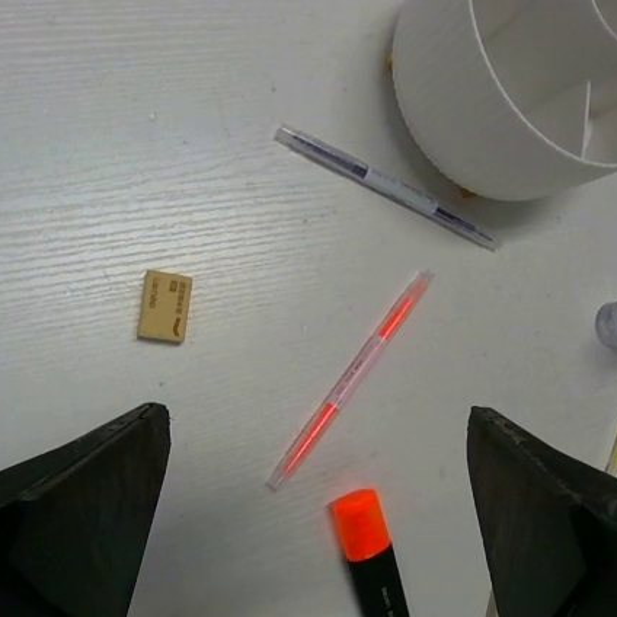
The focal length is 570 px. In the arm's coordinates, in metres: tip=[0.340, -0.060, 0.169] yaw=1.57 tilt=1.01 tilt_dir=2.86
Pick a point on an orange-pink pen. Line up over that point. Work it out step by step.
Orange-pink pen: at (354, 374)
Going straight down, the gripper lands at: (206, 406)
Offset right in the image: about 0.082 m
Offset up in the image: about 0.017 m
Image right, in the arm's axes = (cos(yaw), sin(yaw)) = (cos(1.57), sin(1.57)) = (0.001, 1.000)
Image up, in the arm's axes = (-sin(yaw), cos(yaw)) = (-1.000, 0.001)
Move = offset right * image right + offset up * image up = 0.082 * (0.001, 1.000) + 0.017 * (-1.000, 0.001) = (-0.017, 0.082) m
Target = tip + move = (0.340, -0.060) + (-0.017, 0.082) = (0.323, 0.022) m
Length of the move = sqrt((-0.017)^2 + 0.082^2) = 0.084 m
Lined up already (within 0.02 m)? 0.084 >= 0.02, so no
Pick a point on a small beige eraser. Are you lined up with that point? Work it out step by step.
Small beige eraser: at (166, 291)
Going straight down, the gripper lands at: (206, 406)
Offset right in the image: about -0.022 m
Offset up in the image: about 0.056 m
Image right, in the arm's axes = (cos(yaw), sin(yaw)) = (cos(1.57), sin(1.57)) = (0.001, 1.000)
Image up, in the arm's axes = (-sin(yaw), cos(yaw)) = (-1.000, 0.001)
Move = offset right * image right + offset up * image up = -0.022 * (0.001, 1.000) + 0.056 * (-1.000, 0.001) = (-0.056, -0.022) m
Target = tip + move = (0.340, -0.060) + (-0.056, -0.022) = (0.284, -0.082) m
Length of the move = sqrt((-0.056)^2 + (-0.022)^2) = 0.060 m
Lined up (within 0.02 m)? 0.060 >= 0.02, so no
